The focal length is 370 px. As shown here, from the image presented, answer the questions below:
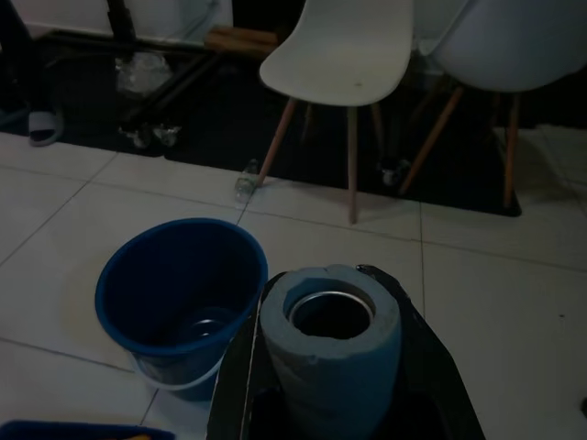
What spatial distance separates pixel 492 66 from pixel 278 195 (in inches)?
28.89

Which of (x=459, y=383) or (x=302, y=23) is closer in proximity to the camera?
(x=459, y=383)

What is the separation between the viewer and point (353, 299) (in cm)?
7.1

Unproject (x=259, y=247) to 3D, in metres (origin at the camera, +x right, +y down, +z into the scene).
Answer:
(-0.066, 0.059, 0.743)

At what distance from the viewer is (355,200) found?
1.170m

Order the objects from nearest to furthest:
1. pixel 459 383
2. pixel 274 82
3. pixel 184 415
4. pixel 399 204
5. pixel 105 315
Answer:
1. pixel 459 383
2. pixel 105 315
3. pixel 184 415
4. pixel 274 82
5. pixel 399 204

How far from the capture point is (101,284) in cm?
66.4

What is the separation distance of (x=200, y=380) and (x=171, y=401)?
0.569 feet

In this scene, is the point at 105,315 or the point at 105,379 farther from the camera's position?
the point at 105,379

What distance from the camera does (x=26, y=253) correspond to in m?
1.066

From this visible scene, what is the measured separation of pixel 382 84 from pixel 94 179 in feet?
3.336

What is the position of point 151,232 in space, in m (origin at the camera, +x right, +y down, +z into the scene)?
(-0.287, 0.029, 0.765)

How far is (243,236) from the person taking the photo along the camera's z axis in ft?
2.538

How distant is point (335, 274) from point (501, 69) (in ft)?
3.804

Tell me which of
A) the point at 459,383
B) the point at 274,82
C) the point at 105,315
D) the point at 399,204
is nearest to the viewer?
the point at 459,383

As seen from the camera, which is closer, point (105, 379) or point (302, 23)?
point (105, 379)

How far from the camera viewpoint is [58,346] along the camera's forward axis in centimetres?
88.1

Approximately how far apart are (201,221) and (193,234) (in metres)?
0.038

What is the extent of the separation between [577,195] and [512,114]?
0.483 metres

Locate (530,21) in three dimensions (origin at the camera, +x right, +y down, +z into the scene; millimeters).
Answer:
(583, -481, 909)

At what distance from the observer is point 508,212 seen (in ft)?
4.155

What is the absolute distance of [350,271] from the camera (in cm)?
7.4

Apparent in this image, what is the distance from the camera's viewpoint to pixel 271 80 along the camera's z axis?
40.49 inches
